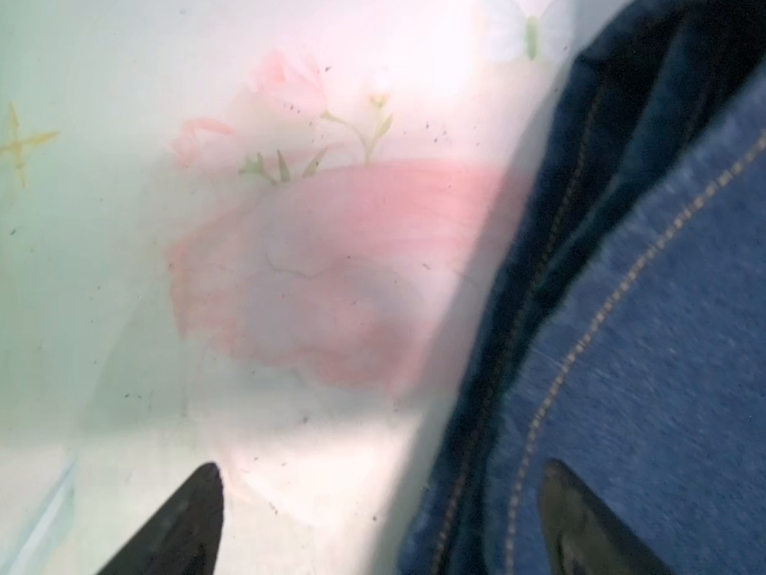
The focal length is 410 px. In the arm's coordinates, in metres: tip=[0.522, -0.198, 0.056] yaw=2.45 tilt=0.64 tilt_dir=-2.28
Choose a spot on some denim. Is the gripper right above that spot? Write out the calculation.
Denim: at (730, 341)
Spot straight below the gripper: (372, 429)
Gap right in the image ~ 0.105 m
Gap up in the image ~ 0.026 m
Image right, in the arm's axes = (cos(yaw), sin(yaw)) = (cos(2.45), sin(2.45)) = (-0.770, 0.638)
Image up, in the arm's axes = (-sin(yaw), cos(yaw)) = (-0.638, -0.770)
Move = gap right * image right + gap up * image up = 0.105 * (-0.770, 0.638) + 0.026 * (-0.638, -0.770) = (-0.097, 0.047) m
New position = tip + move = (0.522, -0.198) + (-0.097, 0.047) = (0.425, -0.151) m
Distance to move = sqrt((-0.097)**2 + 0.047**2) = 0.108 m
Lined up (within 0.02 m)? 0.108 >= 0.02, so no
